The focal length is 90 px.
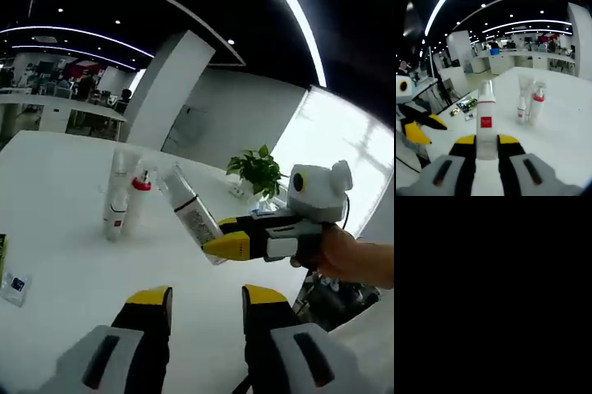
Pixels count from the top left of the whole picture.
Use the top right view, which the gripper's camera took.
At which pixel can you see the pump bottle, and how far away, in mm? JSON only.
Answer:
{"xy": [536, 104], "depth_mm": 251}

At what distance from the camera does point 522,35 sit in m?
4.59

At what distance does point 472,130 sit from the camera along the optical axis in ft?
1.11

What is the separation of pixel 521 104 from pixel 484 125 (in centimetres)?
19.9

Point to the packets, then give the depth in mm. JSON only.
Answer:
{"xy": [463, 107], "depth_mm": 481}

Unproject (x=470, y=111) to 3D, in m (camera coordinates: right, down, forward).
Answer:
(-0.126, 0.072, 0.447)

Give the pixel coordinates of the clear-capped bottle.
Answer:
(522, 105)

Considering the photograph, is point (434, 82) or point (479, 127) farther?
point (434, 82)

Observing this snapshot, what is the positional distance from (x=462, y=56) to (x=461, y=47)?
517 millimetres

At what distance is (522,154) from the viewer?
6.6 centimetres

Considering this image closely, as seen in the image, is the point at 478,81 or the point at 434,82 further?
the point at 478,81

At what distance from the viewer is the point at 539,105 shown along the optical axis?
0.813ft

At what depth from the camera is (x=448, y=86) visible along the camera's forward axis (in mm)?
1964

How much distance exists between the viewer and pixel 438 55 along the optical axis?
3.97m

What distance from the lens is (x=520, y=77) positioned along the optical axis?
263 millimetres

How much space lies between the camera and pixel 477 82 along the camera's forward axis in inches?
110.84

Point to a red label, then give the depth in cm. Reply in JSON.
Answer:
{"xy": [486, 122], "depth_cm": 10.8}

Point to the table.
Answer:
(576, 119)

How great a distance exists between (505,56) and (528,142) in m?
2.60

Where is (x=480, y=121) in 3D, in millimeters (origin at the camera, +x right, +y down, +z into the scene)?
(-18, 31, 109)

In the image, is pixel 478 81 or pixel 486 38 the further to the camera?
pixel 486 38

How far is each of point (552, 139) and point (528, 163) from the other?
276 millimetres
